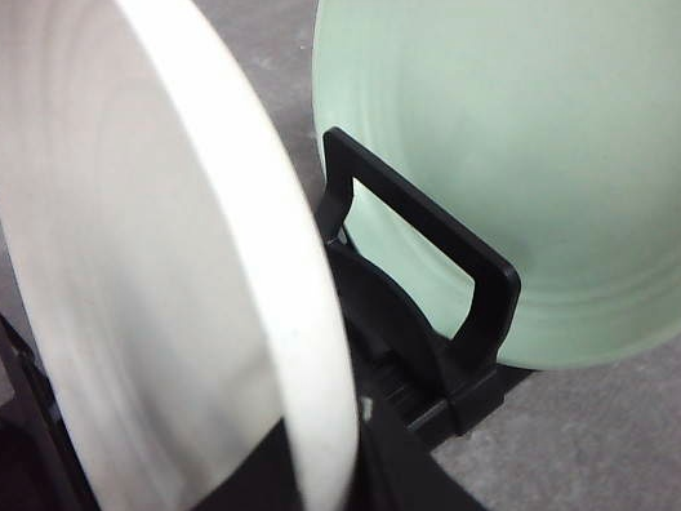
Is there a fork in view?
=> No, there's no fork in view.
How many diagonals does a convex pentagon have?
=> Five diagonals
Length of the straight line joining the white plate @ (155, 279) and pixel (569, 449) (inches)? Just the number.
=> 6.8
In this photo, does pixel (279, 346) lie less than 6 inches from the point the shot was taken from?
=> Yes.
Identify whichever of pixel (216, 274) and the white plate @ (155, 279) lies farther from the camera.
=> white plate @ (155, 279)
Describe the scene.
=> A white, round dish is seen very close up on the left, and a pale green plate is behind it on the right. Between them is a black rack-like holder with an open, frame-shaped upright. The surface beneath is mottled grey.
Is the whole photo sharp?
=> No, the closest parts, such as the rim on the left, look blurry.
